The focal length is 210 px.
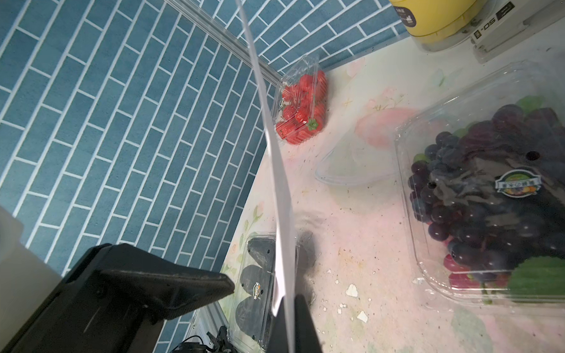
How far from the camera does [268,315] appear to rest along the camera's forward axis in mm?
338

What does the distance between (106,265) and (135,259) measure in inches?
0.54

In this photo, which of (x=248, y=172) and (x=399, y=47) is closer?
(x=399, y=47)

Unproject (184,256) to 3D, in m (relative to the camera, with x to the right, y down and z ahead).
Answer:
(-0.322, 0.247, 0.709)

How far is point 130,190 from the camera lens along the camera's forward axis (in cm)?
61.5

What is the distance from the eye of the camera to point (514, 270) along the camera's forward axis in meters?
0.153

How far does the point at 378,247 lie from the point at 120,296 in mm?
316

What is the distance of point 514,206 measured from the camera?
0.551 feet

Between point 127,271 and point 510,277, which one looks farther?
point 510,277

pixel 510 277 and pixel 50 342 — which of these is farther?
pixel 510 277

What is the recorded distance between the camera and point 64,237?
0.547 meters

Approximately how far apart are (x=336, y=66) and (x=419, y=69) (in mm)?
266

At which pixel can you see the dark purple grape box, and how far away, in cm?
(495,198), 17.9 cm

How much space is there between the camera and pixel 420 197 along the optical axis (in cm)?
23.5

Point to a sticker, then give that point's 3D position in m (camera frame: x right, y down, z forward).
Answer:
(517, 184), at (0.191, 0.006, 0.168)

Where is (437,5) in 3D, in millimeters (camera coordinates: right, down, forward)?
(214, -220, 294)

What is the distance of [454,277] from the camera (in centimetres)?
18.8

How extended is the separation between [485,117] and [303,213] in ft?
1.122

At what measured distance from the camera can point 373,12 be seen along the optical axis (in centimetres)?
45.2
